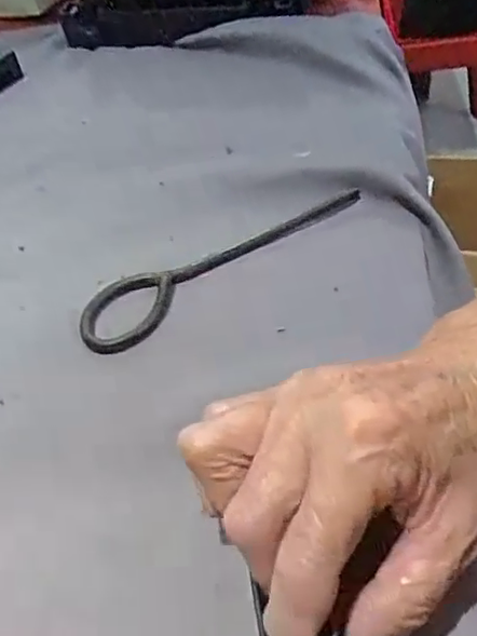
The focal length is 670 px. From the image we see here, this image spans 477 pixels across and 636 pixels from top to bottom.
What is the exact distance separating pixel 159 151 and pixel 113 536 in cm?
27.5

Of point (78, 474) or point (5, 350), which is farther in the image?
point (5, 350)

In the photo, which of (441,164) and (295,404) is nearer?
(295,404)

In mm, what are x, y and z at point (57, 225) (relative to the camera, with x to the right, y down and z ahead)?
(-109, -56, 410)

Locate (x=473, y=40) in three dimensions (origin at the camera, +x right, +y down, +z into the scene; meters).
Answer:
(0.355, -0.420, 1.001)

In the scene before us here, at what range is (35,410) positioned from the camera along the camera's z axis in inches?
12.53

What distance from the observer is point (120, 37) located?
1.893 ft

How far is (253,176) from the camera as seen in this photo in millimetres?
411

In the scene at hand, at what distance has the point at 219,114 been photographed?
1.549ft

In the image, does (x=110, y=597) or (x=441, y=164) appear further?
(x=441, y=164)

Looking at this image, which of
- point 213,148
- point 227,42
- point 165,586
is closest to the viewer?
point 165,586

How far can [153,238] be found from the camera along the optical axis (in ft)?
1.294

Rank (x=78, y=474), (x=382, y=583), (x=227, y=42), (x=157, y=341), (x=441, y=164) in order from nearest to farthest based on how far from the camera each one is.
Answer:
(x=382, y=583) < (x=78, y=474) < (x=157, y=341) < (x=227, y=42) < (x=441, y=164)

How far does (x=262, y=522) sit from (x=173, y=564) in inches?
2.48

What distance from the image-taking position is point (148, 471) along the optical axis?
281mm

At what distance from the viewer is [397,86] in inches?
18.96

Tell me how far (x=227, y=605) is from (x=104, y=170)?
1.010 feet

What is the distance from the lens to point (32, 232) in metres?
0.408

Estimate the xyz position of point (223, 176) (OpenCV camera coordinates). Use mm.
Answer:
(-9, -88, 416)

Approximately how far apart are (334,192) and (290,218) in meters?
0.031

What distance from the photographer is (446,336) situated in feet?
0.835

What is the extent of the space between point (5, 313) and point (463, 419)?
25.5 centimetres

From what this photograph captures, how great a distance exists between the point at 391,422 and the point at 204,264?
0.635 ft
